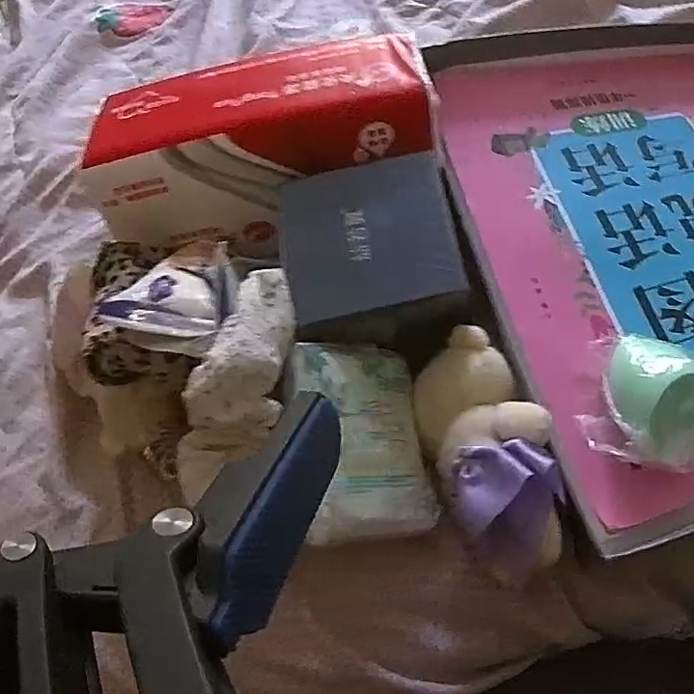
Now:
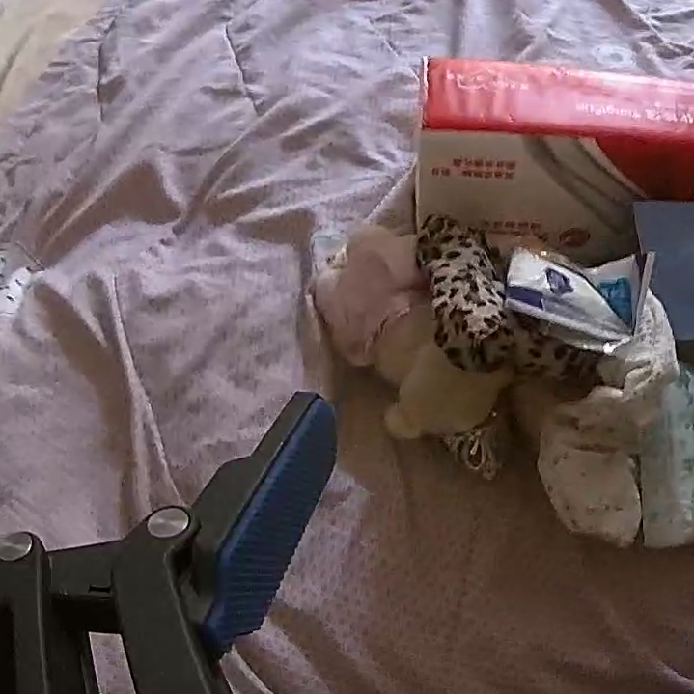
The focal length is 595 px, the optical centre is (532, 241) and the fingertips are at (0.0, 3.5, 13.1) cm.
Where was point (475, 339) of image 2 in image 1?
[85, 358]
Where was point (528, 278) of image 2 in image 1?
[133, 290]
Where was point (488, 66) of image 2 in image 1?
[151, 88]
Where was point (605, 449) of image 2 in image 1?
[226, 447]
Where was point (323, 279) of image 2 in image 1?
[53, 323]
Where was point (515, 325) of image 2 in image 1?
[115, 339]
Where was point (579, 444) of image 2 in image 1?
[203, 445]
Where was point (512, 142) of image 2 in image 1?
[154, 158]
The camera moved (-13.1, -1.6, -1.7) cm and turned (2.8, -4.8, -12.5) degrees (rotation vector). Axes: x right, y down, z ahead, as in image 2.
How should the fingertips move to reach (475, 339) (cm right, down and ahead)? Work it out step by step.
Same point in image 1: (85, 358)
Lens distortion: too large to triangulate
Estimated depth ≈ 19.2 cm
Right of the camera = (x - centre x) · depth / focal length = (475 - 532) · 19.2 / 595 = -1.8 cm
Down from the camera = (y - centre y) · depth / focal length = (339 - 241) · 19.2 / 595 = 3.2 cm
From the fingertips = (right, down, depth) - fingertips = (-1.8, 3.2, 19.2) - (0.0, 3.5, 13.1) = (-1.8, -0.3, 6.1) cm
Is that point where the fingertips would close? no
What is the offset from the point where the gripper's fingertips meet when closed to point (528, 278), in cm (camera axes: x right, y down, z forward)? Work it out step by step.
Same point in image 1: (133, 290)
Lens distortion: too large to triangulate
Estimated depth ≈ 21.0 cm
Right of the camera = (x - centre x) · depth / focal length = (528 - 532) · 21.0 / 595 = -0.1 cm
Down from the camera = (y - centre y) · depth / focal length = (278 - 241) · 21.0 / 595 = 1.3 cm
From the fingertips = (right, down, depth) - fingertips = (-0.1, 1.3, 21.0) - (0.0, 3.5, 13.1) = (-0.1, -2.2, 7.9) cm
Is that point where the fingertips would close? no
